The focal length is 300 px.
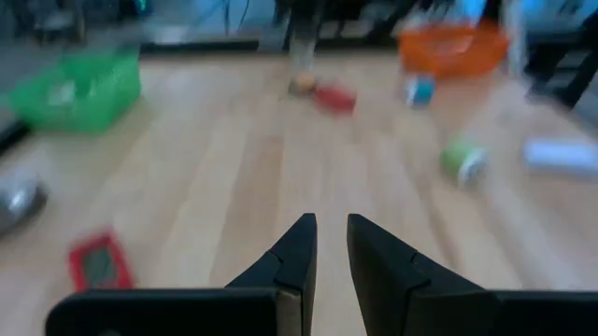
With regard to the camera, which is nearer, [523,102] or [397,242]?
[397,242]

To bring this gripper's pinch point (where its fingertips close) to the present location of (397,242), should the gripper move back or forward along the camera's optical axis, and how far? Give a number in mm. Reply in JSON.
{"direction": "back", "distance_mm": 28}

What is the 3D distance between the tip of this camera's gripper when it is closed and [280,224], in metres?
0.17

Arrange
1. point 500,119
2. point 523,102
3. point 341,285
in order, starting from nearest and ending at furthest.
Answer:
1. point 341,285
2. point 500,119
3. point 523,102

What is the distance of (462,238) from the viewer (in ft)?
0.84

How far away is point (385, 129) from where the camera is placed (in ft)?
1.27

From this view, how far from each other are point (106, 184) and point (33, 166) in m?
0.11

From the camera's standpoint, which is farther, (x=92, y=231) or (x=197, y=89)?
(x=197, y=89)

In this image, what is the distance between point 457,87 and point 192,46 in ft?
1.65

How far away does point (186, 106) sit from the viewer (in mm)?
454

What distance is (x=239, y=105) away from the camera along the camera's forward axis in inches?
17.71

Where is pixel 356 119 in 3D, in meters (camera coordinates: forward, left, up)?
(0.409, -0.074, 0.071)

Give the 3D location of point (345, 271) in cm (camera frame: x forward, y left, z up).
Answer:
(23.6, -3.4, -7.8)

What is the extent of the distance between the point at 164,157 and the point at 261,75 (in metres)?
0.25

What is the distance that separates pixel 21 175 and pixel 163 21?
4.14 meters

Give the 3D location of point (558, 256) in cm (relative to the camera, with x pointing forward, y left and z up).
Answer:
(23.8, -20.4, -6.8)

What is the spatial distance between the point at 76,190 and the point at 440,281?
373 mm

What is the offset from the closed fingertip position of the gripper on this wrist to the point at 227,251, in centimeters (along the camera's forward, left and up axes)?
(14.4, 7.2, -4.9)

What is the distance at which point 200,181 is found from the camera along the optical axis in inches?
12.74

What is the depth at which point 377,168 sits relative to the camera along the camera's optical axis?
329 mm

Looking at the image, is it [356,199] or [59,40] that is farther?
[59,40]

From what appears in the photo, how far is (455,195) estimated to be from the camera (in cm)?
29.3

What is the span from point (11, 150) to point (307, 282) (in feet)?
1.60

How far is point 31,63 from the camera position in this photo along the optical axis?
2.85 m

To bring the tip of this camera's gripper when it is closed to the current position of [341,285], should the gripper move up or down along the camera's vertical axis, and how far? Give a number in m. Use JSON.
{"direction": "down", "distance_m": 0.067}

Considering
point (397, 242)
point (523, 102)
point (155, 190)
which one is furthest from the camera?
point (523, 102)

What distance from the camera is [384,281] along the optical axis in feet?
0.23
